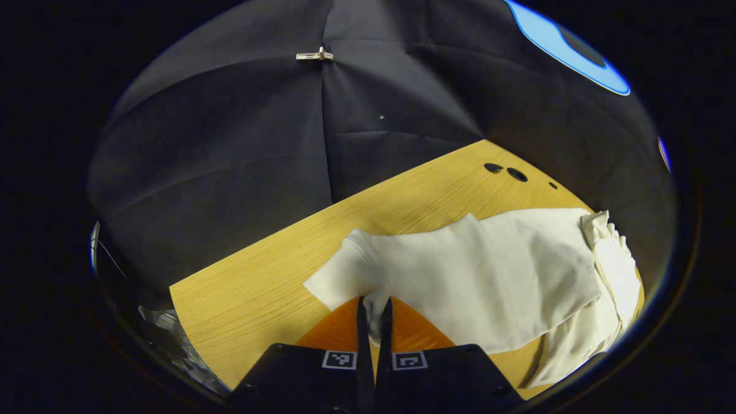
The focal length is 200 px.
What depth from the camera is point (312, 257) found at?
194 millimetres

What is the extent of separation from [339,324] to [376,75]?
1.822 feet

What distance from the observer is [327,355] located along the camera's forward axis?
0.062 meters

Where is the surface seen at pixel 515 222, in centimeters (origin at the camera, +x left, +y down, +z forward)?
(-20.5, 2.3, 21.8)

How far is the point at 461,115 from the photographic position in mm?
426

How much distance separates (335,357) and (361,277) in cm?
9.5

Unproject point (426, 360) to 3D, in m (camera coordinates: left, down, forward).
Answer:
(-0.024, 0.074, 0.057)

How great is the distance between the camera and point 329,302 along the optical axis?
14.7 centimetres

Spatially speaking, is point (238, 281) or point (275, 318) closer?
point (275, 318)

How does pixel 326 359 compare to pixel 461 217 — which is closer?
pixel 326 359

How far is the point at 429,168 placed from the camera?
0.327 metres

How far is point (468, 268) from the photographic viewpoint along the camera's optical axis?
0.570 feet

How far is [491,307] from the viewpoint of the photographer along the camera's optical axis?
0.138m

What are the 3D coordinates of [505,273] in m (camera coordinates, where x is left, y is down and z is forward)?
(-0.149, 0.081, 0.164)

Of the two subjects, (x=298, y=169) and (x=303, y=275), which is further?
(x=298, y=169)

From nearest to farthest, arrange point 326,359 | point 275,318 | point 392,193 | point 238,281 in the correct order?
1. point 326,359
2. point 275,318
3. point 238,281
4. point 392,193

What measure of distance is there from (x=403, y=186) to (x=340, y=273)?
6.91 inches

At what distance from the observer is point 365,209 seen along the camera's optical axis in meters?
0.248

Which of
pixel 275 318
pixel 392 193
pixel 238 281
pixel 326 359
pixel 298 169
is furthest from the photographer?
pixel 298 169

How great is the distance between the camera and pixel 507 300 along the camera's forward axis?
0.459 feet

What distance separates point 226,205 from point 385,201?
489mm

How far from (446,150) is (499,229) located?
0.366m

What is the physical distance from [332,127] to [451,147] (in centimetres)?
33.9
